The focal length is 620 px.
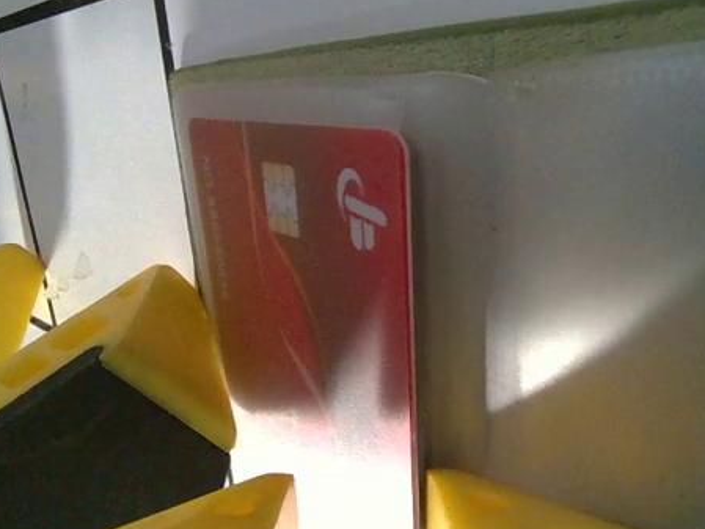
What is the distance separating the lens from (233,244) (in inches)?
4.62

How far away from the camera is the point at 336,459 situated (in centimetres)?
11.3

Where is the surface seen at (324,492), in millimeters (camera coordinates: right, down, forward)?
(-5, 44, 119)

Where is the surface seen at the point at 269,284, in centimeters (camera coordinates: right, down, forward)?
(-1.5, 0.4, 11.2)

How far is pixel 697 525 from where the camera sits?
7.2 cm

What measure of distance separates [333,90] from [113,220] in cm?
9.2

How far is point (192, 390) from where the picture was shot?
0.114 m

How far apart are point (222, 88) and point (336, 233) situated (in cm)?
3.6

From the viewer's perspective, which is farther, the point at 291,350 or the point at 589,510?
the point at 291,350

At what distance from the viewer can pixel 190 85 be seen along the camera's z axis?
11.7 cm

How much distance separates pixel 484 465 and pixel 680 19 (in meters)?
0.063

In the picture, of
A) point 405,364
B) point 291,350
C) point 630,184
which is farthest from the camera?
point 291,350

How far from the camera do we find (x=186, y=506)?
0.077 m

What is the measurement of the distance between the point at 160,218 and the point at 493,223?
0.297ft

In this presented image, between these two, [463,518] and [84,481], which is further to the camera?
[84,481]

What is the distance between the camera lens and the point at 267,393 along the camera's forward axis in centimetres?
12.4

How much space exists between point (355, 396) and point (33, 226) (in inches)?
5.91

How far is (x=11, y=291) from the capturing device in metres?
0.201

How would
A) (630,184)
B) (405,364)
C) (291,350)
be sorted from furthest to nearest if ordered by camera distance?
(291,350)
(405,364)
(630,184)

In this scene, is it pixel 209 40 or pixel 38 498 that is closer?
pixel 38 498

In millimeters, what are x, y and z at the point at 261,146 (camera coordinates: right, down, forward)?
(-15, -20, 104)

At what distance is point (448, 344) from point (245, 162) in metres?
0.047

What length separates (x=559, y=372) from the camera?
0.079 metres
